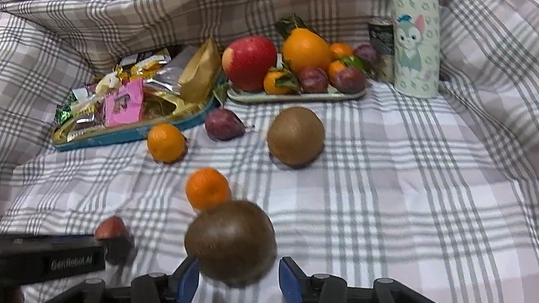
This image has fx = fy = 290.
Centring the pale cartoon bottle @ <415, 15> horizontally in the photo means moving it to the left.
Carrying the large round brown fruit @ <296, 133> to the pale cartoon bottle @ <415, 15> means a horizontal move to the right in the frame.
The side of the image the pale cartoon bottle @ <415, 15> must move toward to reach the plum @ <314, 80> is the left.
